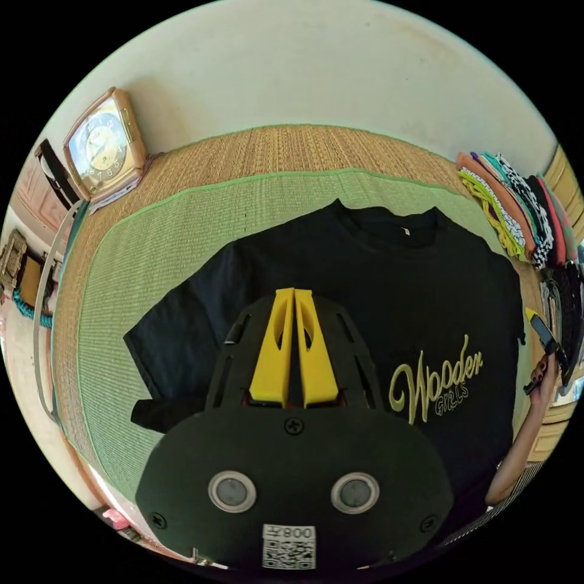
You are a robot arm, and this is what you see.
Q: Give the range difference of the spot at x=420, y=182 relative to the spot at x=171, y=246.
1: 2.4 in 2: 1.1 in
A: 1
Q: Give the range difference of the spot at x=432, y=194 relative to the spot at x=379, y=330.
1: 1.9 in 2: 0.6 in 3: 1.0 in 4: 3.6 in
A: 4
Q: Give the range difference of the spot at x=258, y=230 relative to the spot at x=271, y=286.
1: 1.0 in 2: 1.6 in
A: 2
